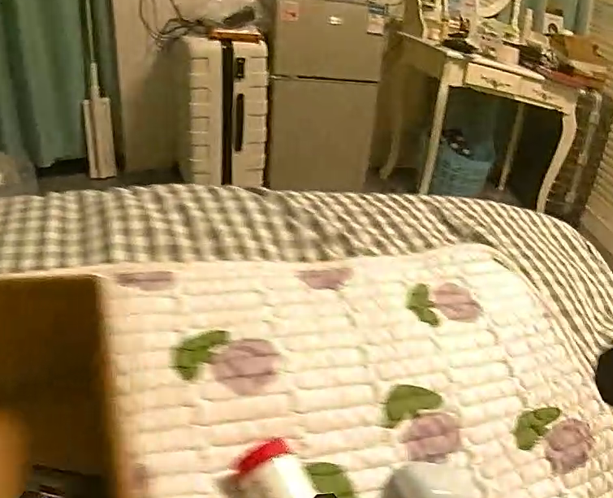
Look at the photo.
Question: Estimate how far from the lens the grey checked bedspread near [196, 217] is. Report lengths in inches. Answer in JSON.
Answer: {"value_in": 16.8}

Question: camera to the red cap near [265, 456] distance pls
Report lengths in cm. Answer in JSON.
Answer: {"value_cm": 26.1}

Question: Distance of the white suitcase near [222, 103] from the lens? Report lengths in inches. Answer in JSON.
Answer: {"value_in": 63.4}

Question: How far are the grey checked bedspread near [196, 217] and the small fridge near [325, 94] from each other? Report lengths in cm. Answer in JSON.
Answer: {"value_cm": 140.9}

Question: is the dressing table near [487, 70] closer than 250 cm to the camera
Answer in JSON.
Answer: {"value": true}

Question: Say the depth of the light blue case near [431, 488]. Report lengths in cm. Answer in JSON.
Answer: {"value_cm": 27.3}

